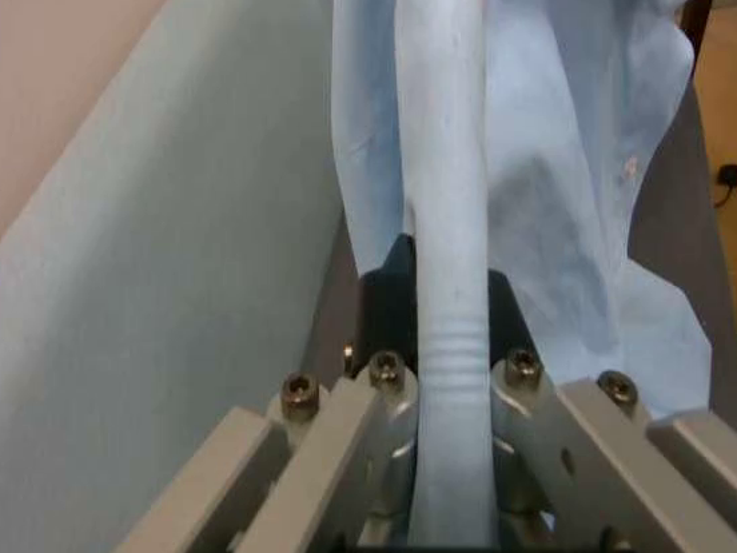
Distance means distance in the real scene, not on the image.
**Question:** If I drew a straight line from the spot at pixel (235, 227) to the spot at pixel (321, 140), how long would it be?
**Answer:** Approx. 24.1 cm

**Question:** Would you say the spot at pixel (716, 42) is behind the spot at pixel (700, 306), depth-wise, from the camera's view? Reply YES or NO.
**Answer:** YES

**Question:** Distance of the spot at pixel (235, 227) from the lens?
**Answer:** Approx. 59.3 cm

